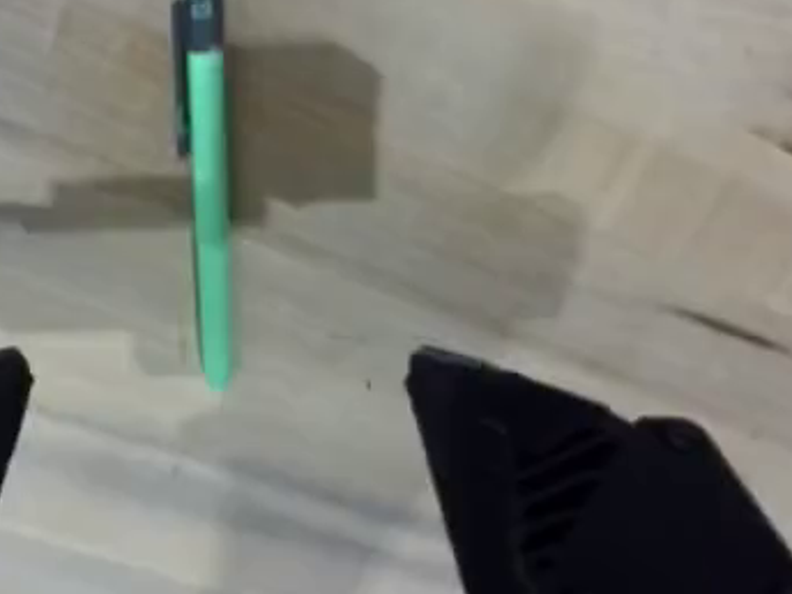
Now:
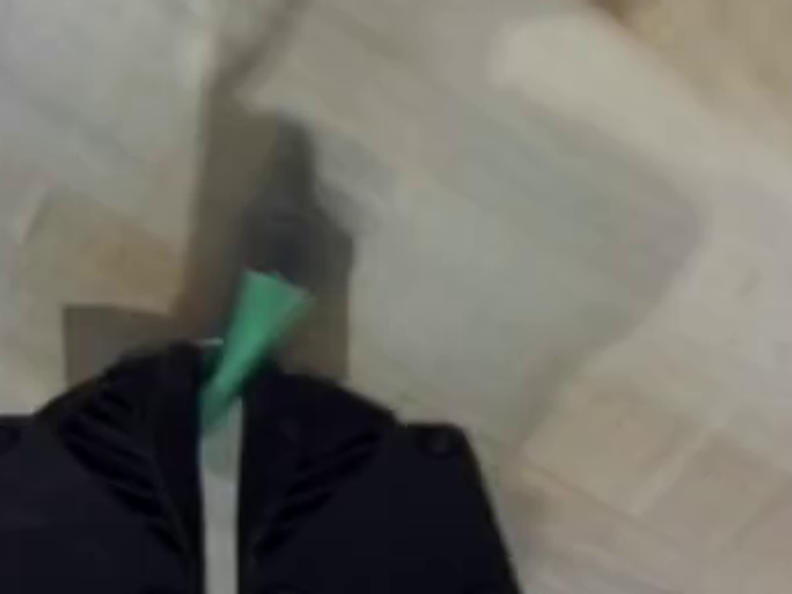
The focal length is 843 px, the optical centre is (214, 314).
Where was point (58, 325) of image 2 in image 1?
[90, 121]
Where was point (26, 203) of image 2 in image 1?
[49, 16]
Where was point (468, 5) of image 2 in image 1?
out of view
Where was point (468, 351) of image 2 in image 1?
[430, 96]
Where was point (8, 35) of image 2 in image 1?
out of view
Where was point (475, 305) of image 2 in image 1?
[429, 53]
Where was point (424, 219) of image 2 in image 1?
out of view
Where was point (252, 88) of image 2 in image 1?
out of view
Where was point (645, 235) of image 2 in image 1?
out of view
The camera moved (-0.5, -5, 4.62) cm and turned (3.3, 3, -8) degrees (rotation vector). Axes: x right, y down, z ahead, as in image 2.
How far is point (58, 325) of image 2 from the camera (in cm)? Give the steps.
In image 1: (90, 121)
Lens distortion: small
Without the rotation = (90, 121) rotated by (-3.3, -3, 8) degrees = (71, 152)
Shift in y = 152 - 325 = -173 px
Pixels from centre = 152 - 314 = -162 px
Depth = (focal length * move down - pixels from centre * move ahead) / shift = (843 * (-5) - (-162) * 4.62) / (-173) = (-4215 - (-748.44)) / (-173) = -3466.56 / (-173) = 20.0 cm
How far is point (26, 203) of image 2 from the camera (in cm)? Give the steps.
In image 1: (49, 16)
Lens distortion: small
Without the rotation = (49, 16) rotated by (-3.3, -3, 8) degrees = (46, 44)
Shift in y = 44 - 203 = -159 px
Pixels from centre = 44 - 314 = -270 px
Depth = (focal length * move down - pixels from centre * move ahead) / shift = (843 * (-5) - (-270) * 4.62) / (-159) = (-4215 - (-1247.4)) / (-159) = -2967.6 / (-159) = 18.7 cm
